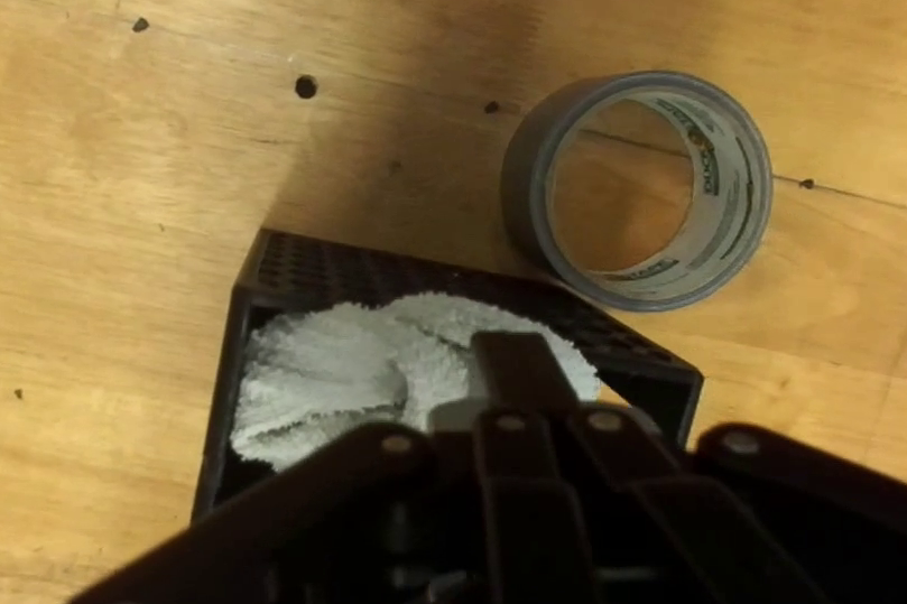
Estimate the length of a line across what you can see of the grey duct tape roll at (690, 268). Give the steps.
Actual span ≈ 8.9 cm
Edges: (636, 73), (636, 309)
Apparent span = 309 - 73 = 236 px
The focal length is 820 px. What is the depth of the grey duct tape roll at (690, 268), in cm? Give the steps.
Depth = focal length × actual span / apparent span = 820 × 8.9 / 236 = 30.9 cm
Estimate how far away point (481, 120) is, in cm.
34.4
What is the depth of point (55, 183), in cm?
33.7
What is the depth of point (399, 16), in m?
0.334
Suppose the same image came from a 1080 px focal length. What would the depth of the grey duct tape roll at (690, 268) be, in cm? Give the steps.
Depth = focal length × actual span / apparent span = 1080 × 8.9 / 236 = 40.7 cm
